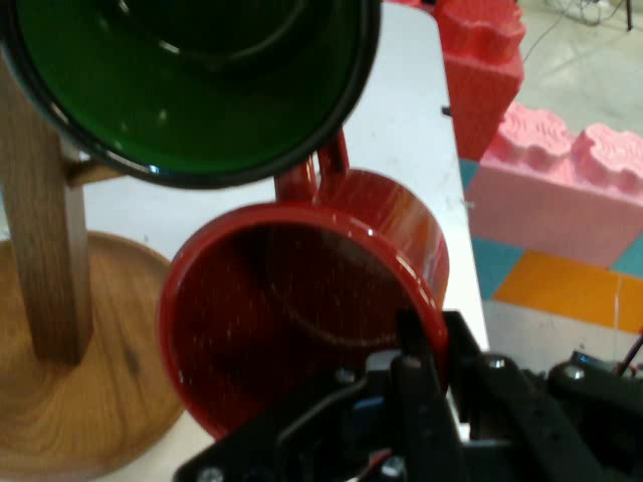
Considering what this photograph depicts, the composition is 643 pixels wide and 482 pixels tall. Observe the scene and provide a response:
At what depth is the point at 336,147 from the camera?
216 millimetres

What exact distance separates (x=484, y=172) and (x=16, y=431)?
0.825m

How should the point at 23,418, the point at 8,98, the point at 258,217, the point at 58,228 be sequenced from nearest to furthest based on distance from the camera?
the point at 258,217 < the point at 8,98 < the point at 58,228 < the point at 23,418

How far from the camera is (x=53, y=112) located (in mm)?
169

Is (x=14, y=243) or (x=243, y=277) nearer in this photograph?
(x=243, y=277)

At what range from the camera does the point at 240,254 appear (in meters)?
0.220

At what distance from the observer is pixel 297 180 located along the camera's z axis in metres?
0.181

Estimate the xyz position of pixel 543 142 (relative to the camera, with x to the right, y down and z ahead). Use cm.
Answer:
(35.2, -15.7, 97.6)

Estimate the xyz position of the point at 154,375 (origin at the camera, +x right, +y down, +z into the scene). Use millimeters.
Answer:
(-90, 73, 329)

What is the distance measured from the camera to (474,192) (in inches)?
40.04

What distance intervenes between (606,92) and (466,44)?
1541 millimetres

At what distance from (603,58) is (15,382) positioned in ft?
8.118

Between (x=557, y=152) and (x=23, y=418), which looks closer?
(x=23, y=418)

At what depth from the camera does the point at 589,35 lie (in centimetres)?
243.2

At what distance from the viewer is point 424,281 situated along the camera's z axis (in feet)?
0.533

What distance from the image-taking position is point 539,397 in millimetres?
119

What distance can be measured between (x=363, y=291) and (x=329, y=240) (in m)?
0.024

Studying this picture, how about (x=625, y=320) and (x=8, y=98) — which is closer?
(x=8, y=98)

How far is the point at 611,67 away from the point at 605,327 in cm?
139.3

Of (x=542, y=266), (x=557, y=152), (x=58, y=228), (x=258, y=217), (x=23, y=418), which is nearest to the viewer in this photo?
(x=258, y=217)

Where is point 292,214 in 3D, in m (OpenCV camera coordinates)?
(-0.008, -0.007, 0.164)

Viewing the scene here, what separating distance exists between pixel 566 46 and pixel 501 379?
2.489 metres

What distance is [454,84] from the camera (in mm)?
870
